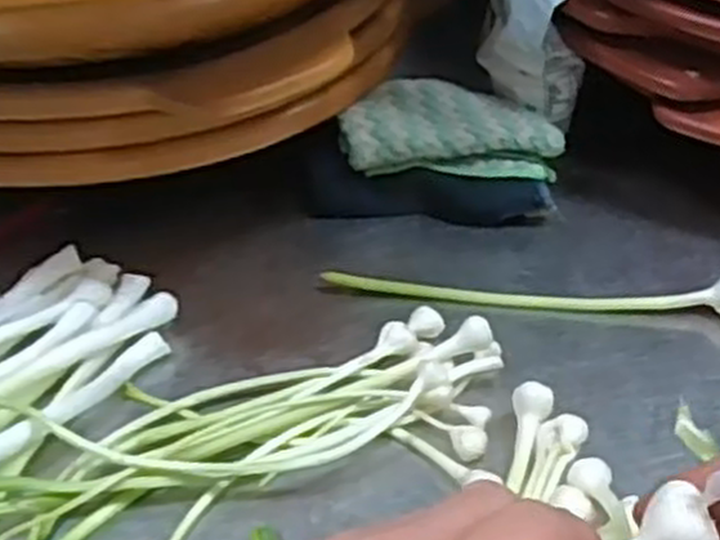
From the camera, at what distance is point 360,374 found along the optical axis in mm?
452

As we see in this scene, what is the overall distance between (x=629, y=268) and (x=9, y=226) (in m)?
0.335

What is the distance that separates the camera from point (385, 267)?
1.737 feet

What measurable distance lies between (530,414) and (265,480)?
11.6 cm

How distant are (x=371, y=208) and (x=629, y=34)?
174 mm

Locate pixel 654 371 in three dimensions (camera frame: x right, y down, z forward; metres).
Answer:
(0.146, 0.050, 0.456)

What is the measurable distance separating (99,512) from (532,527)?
8.88 inches

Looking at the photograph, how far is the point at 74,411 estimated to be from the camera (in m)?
0.454

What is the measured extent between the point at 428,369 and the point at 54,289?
19.1cm

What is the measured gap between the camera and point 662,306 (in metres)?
0.485

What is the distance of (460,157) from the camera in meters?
0.542

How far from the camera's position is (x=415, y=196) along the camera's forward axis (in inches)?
21.89

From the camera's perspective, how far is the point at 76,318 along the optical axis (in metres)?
0.483

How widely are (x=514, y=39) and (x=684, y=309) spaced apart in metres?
0.183

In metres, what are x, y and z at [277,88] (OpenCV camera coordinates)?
(-0.038, -0.090, 0.501)

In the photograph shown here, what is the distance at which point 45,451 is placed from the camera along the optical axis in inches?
17.13

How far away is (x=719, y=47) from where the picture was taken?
489mm

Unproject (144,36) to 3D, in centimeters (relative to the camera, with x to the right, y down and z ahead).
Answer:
(-9.0, -10.2, 45.5)
